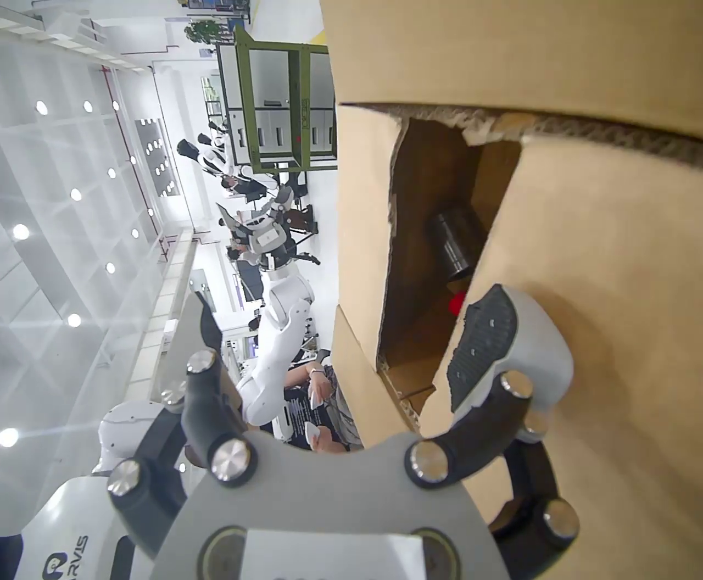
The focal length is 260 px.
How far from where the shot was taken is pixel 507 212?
9.9 cm

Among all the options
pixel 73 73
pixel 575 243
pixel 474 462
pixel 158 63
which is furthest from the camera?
pixel 158 63

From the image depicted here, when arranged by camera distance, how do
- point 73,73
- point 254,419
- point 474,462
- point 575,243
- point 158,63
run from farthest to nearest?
point 158,63 > point 73,73 > point 254,419 > point 575,243 > point 474,462

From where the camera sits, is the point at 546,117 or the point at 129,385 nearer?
the point at 546,117

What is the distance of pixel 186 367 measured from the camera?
0.086 m

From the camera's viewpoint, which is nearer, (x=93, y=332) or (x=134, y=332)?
(x=93, y=332)

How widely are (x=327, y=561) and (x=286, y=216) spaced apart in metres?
0.518

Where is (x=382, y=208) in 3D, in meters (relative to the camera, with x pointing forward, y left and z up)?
(0.187, -0.031, 0.053)

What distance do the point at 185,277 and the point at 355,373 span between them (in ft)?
21.483

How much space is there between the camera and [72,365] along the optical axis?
3.826 meters

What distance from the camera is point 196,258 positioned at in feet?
19.568

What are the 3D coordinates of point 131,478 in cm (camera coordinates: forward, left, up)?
(6.1, 5.1, -4.8)

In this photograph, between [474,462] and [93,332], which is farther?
[93,332]

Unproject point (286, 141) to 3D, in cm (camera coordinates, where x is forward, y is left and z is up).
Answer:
(180.4, 36.8, 98.5)

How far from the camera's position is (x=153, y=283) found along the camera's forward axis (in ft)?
18.848

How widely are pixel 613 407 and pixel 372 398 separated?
236mm

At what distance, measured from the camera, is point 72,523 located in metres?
0.303

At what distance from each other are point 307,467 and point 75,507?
0.525 metres

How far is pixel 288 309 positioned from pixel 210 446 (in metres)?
0.484

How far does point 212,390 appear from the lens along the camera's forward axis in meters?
0.076

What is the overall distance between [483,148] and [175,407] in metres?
0.324

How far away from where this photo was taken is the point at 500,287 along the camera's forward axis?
8.7 centimetres

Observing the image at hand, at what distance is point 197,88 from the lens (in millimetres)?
5275
